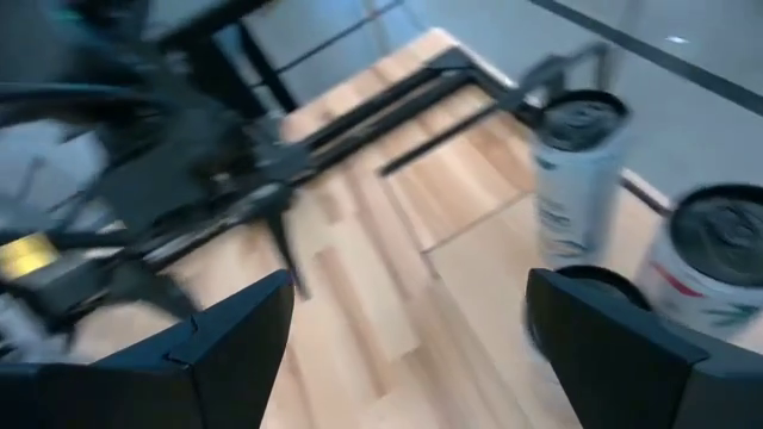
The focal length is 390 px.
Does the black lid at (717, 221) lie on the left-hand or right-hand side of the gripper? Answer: Right
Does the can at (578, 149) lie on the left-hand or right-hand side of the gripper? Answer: Right
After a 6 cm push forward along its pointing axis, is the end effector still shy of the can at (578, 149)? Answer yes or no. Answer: Yes
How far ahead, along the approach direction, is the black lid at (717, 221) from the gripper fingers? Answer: 0.073 m
